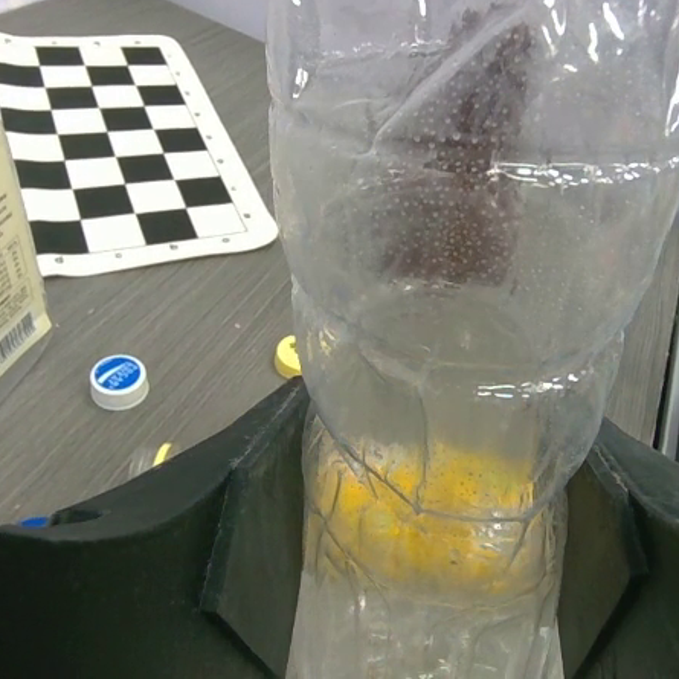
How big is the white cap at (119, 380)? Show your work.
Actual size ≈ 3.2 cm
Opposite edges: (119, 354), (119, 409)
Size in the image = 409 - 354 = 55 px
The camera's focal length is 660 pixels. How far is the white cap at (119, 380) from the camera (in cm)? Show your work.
Depth = focal length * actual size / size in the image = 660 * 3.2 / 55 = 38.4 cm
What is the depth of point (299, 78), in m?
0.074
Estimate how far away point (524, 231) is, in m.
0.073
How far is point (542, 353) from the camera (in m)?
0.080
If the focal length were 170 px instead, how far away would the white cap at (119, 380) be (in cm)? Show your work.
Depth = focal length * actual size / size in the image = 170 * 3.2 / 55 = 9.9 cm
